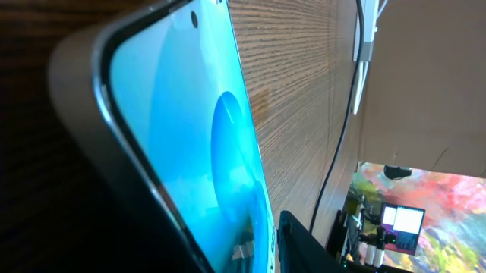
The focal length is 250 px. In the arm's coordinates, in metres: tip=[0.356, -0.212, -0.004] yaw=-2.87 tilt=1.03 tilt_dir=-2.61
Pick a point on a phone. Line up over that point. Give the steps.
Phone: at (150, 102)
Where the gripper would land: (240, 223)
Offset right in the picture ≈ -0.037 m
Offset up in the picture ≈ 0.049 m
Picture right, in the arm's axes = (cos(yaw), sin(yaw)) = (cos(-2.87), sin(-2.87)) = (-0.963, -0.268)
Picture up, in the arm's axes = (-sin(yaw), cos(yaw)) = (0.268, -0.963)
Move = offset right · picture right + offset up · picture up = -0.037 · (-0.963, -0.268) + 0.049 · (0.268, -0.963) = (0.049, -0.037) m
Goal = tip + move = (0.356, -0.212) + (0.049, -0.037) = (0.405, -0.249) m
Length of the move = √(0.049² + (-0.037)²) = 0.061 m
Lined up before the move (within 0.02 m)? 0.061 ≥ 0.02, so no
